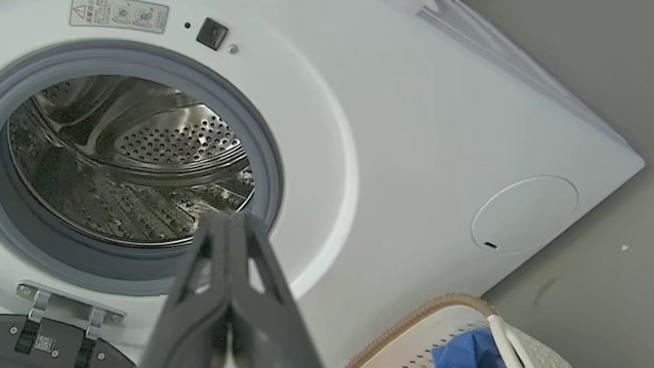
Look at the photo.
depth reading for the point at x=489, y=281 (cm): 66.1
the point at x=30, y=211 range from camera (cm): 55.5
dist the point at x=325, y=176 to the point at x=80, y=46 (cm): 27.2
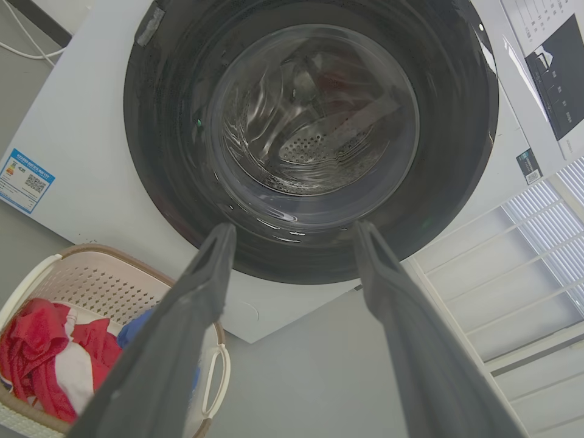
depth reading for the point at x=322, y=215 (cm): 53.7
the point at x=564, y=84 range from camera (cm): 38.8
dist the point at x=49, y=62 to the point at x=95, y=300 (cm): 70.6
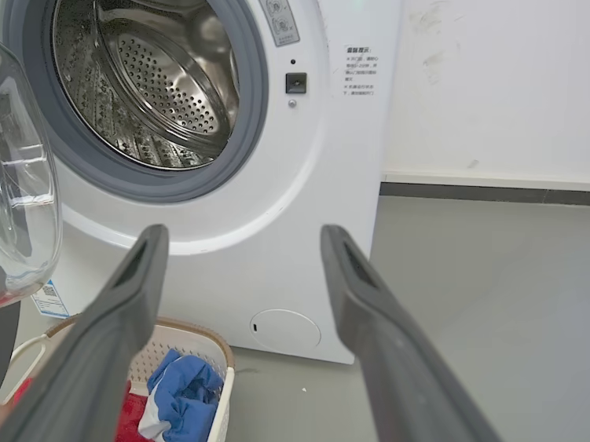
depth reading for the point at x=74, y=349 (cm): 6.7
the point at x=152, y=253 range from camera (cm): 9.5
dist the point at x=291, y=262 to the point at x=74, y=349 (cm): 47.8
